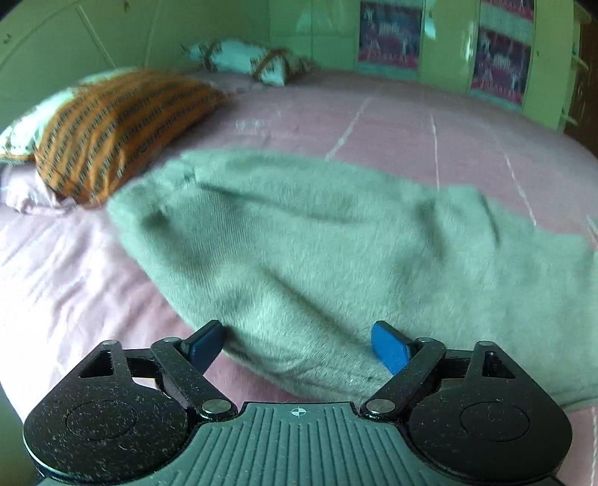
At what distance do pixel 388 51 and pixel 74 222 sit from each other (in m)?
1.856

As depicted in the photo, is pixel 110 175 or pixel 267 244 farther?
pixel 110 175

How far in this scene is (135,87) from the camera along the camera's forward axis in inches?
13.24

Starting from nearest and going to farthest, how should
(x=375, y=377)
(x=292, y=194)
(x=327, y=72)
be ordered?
(x=375, y=377)
(x=292, y=194)
(x=327, y=72)

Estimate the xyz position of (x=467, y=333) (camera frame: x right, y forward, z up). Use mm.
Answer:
(111, 156, -49)

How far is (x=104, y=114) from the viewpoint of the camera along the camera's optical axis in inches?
11.32

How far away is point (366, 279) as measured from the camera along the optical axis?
18.6cm

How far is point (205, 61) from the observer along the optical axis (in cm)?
70.3

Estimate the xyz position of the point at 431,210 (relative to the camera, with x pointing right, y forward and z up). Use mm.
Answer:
(126, 245, 47)

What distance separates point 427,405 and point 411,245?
17.1cm

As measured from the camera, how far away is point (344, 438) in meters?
0.051

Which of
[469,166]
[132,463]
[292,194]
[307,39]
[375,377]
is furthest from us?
[307,39]

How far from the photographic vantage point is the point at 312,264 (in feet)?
0.623

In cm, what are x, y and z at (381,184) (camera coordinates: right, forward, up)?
(8.0, 26.1, 7.4)

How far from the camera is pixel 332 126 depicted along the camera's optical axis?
44.2 centimetres

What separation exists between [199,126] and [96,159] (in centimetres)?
23.0

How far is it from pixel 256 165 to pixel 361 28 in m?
1.764

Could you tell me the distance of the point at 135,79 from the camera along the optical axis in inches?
13.67

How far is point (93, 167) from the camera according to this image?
287mm

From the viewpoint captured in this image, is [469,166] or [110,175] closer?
[110,175]

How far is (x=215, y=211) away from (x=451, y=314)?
0.613 feet

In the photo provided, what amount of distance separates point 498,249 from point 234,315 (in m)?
0.234

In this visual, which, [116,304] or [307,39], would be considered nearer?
[116,304]
